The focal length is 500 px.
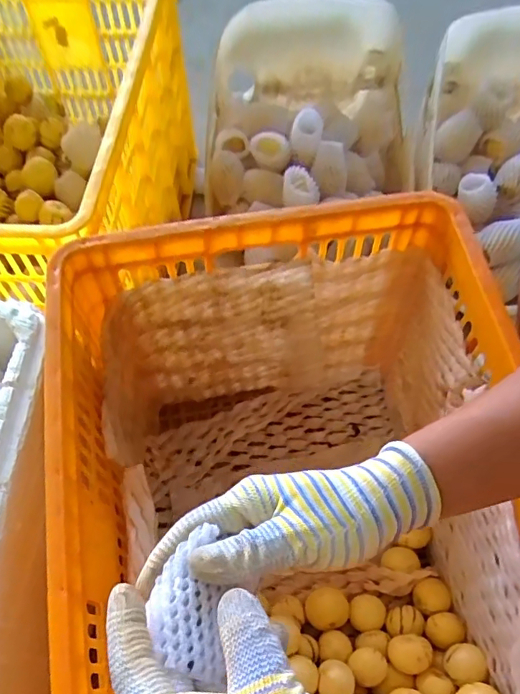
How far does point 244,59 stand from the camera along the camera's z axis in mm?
982

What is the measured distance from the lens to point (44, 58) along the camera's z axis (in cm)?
106.0

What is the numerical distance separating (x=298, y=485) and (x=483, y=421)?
0.117m

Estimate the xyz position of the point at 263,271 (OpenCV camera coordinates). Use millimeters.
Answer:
(4, -62, 584)

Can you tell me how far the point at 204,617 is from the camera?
0.230 meters

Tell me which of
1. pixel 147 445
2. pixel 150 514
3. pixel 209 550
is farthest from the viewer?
pixel 147 445

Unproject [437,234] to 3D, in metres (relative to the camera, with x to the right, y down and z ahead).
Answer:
(0.183, -0.096, 0.575)

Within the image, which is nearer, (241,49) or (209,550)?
(209,550)

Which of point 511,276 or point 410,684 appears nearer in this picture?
point 410,684

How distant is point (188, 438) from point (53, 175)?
0.517 metres

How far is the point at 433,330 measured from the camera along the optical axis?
0.569 m

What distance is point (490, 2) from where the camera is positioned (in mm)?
2238

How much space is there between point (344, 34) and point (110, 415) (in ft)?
2.604

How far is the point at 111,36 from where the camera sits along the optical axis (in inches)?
39.83

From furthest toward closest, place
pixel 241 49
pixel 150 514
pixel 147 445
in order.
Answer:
pixel 241 49 → pixel 147 445 → pixel 150 514

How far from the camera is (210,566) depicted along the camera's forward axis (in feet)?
0.770

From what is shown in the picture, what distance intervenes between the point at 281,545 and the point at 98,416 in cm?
34.5

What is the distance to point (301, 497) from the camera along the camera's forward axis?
257mm

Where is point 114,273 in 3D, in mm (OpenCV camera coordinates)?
(-153, -59, 572)

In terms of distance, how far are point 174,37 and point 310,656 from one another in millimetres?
921

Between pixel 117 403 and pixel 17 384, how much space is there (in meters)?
0.132

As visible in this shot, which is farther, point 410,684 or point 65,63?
point 65,63

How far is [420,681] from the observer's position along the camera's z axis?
49.0 centimetres
